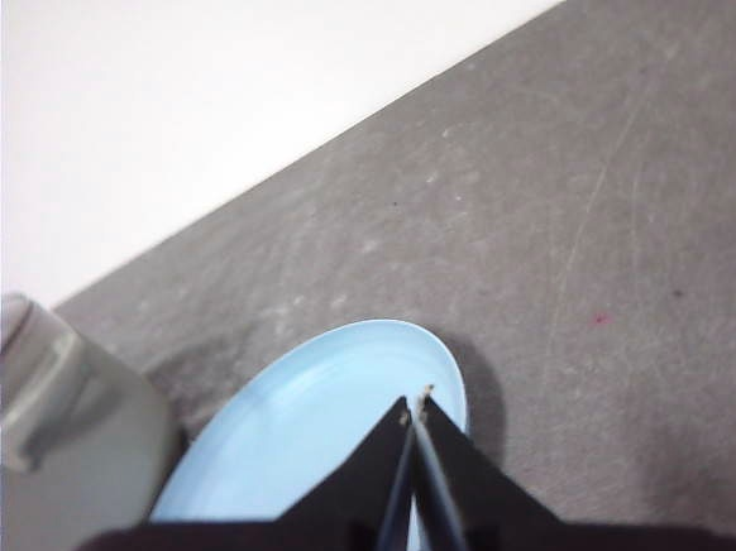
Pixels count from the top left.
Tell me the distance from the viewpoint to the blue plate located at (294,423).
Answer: 34.8cm, roughly.
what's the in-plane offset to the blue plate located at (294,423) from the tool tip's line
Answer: 7.3cm to the left and 12.3cm down, then it's aligned.
